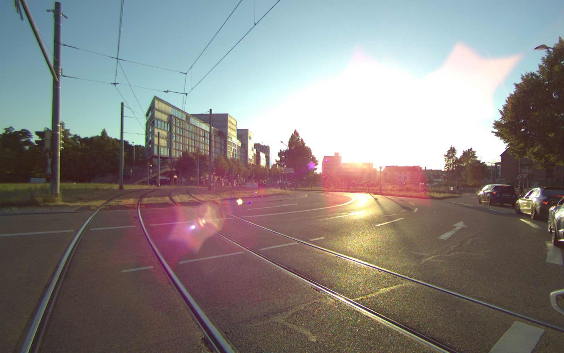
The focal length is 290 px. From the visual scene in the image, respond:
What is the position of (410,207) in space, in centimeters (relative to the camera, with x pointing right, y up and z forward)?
(621, -138, 1425)

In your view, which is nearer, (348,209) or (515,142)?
(348,209)

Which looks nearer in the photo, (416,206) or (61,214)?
(61,214)

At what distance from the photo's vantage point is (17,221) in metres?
7.88

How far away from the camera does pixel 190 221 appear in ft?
27.3

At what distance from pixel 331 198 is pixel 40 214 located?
1505 cm

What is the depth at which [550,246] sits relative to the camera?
6336mm

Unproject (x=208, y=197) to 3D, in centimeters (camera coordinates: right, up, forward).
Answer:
(-424, -104, 1629)

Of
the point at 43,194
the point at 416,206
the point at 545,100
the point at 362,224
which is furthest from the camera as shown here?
the point at 545,100

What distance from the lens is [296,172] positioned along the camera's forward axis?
257 feet

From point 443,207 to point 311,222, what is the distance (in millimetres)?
9442

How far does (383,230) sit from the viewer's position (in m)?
7.72

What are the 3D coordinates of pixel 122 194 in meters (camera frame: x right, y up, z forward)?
(-9.52, -0.92, 17.08)

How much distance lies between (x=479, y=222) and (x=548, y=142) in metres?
17.0

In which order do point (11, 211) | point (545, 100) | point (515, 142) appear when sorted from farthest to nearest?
point (515, 142), point (545, 100), point (11, 211)

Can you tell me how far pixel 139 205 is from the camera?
39.2 feet

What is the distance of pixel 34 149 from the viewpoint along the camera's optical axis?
58.9m

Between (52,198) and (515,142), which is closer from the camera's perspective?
(52,198)

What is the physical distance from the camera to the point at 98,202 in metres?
13.1

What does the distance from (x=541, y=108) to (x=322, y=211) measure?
2139 centimetres

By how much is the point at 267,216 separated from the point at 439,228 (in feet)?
17.1

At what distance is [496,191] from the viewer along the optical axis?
70.8ft

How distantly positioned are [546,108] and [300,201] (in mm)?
18876
